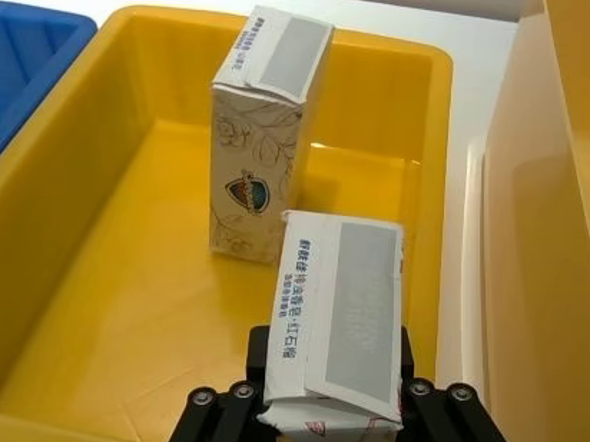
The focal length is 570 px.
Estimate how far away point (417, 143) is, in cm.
30.6
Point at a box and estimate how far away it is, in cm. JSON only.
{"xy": [265, 80], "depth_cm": 19.6}
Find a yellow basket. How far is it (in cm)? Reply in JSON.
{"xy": [43, 342], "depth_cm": 24.3}
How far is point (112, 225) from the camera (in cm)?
28.1
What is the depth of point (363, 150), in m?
0.320
